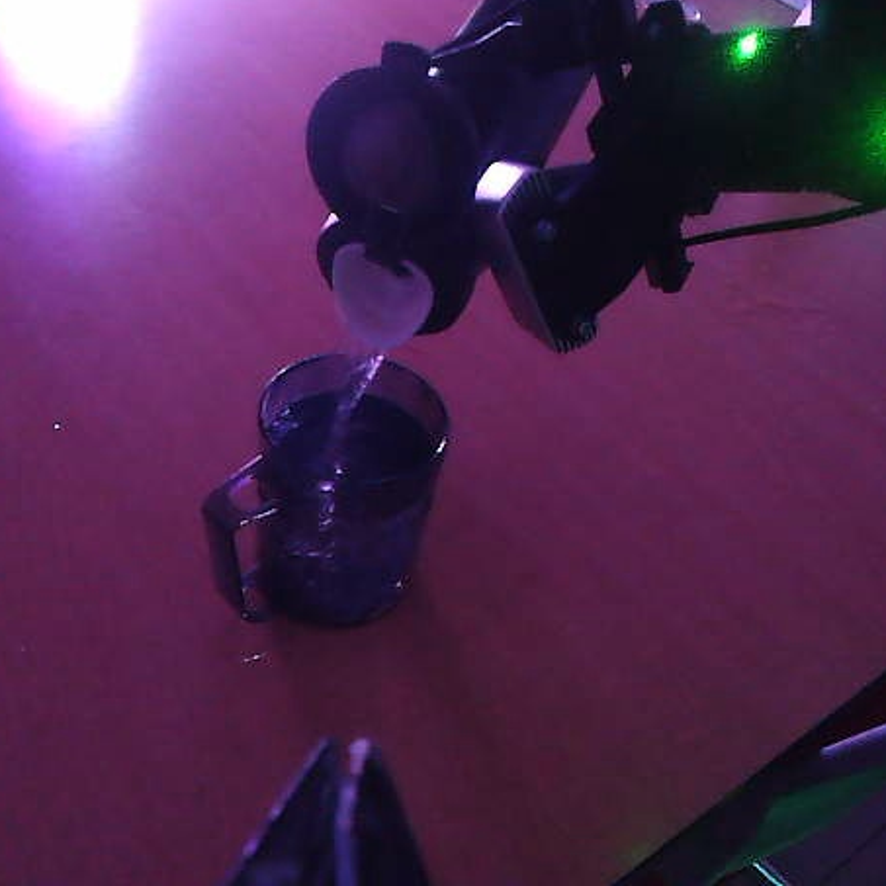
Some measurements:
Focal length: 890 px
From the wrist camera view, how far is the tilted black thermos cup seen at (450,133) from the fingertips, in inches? 9.3 inches.
